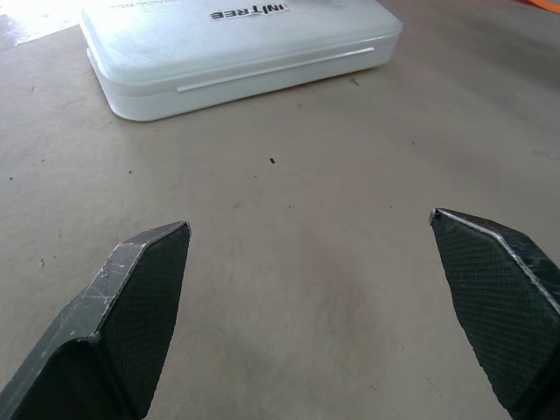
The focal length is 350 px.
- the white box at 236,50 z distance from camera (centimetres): 19.4
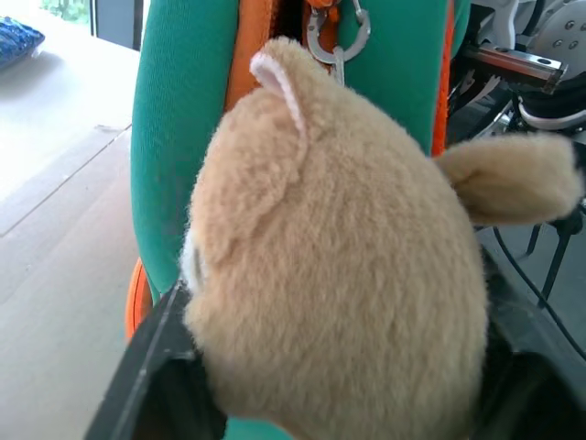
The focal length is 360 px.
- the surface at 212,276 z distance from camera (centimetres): 6.0
